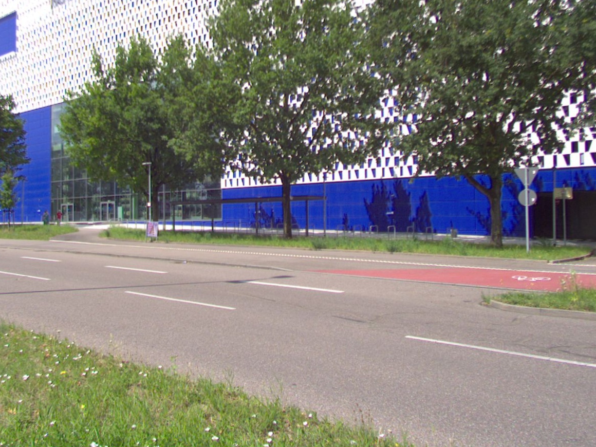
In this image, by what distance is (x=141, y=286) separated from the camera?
11.4 metres

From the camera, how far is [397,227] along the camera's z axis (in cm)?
4032

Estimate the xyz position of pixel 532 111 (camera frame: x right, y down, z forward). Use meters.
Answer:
(9.67, -4.55, 22.50)

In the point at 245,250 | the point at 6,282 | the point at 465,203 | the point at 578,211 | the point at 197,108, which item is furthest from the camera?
the point at 578,211

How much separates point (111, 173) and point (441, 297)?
2993cm

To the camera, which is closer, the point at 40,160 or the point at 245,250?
the point at 245,250

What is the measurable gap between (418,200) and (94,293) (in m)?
32.3

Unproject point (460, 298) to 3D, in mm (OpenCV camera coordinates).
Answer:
(3286, 1489, 11083)

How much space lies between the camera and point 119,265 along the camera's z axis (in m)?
17.6

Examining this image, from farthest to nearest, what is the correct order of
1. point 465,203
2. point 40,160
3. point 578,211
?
1. point 40,160
2. point 578,211
3. point 465,203

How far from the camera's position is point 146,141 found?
105ft

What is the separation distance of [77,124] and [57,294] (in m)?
26.9

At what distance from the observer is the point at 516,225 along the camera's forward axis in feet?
119

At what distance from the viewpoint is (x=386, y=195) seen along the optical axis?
40.7m

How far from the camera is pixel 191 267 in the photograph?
17.7 m

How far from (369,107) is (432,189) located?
15937mm

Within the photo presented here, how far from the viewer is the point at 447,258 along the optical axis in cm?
1975

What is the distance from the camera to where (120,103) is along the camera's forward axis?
1397 inches

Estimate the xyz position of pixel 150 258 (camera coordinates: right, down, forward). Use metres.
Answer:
(-6.07, 1.41, 20.53)

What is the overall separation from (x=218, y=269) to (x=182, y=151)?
44.8ft

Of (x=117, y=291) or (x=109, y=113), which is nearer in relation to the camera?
(x=117, y=291)

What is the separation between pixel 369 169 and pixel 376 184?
128cm

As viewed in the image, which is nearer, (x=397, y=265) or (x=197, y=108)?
(x=397, y=265)
